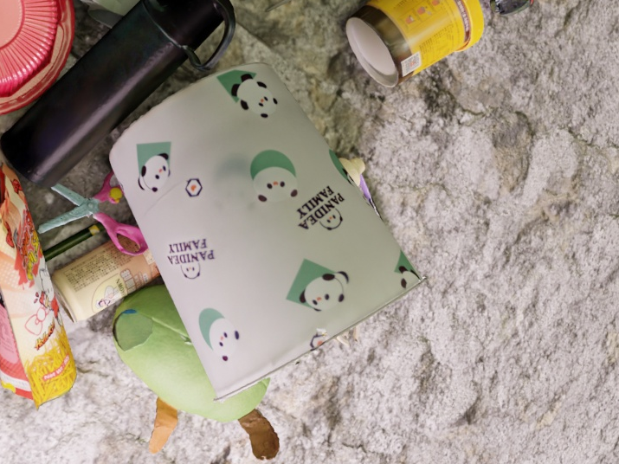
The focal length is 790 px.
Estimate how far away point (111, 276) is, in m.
0.783
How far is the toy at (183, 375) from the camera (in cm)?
85.7
